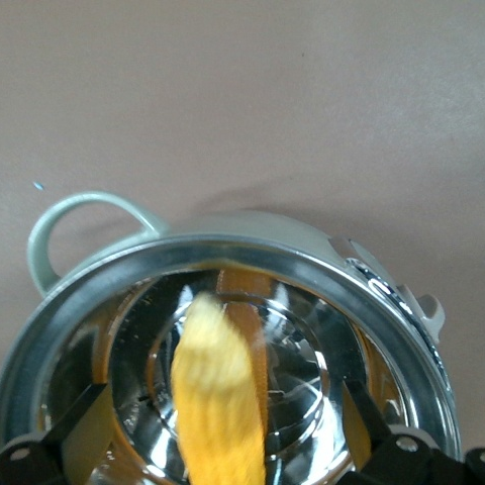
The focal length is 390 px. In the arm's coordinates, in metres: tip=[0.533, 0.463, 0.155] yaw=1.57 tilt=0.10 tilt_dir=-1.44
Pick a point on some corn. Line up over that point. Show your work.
Corn: at (218, 403)
Going straight down, the gripper lands at: (237, 360)
Error right in the image ≈ -0.008 m
Error up in the image ≈ -0.020 m
Image right, in the arm's axes = (cos(yaw), sin(yaw)) = (cos(1.57), sin(1.57)) = (0.001, 1.000)
Image up, in the arm's axes = (-sin(yaw), cos(yaw)) = (-1.000, 0.001)
Move = error right × image right + error up × image up = -0.008 × (0.001, 1.000) + (-0.020) × (-1.000, 0.001) = (0.020, -0.008) m
New position = tip + move = (0.533, 0.463) + (0.020, -0.008) = (0.553, 0.455) m
Length of the move = √(0.020² + (-0.008)²) = 0.022 m
Lined up already (within 0.02 m)? 0.022 ≥ 0.02, so no
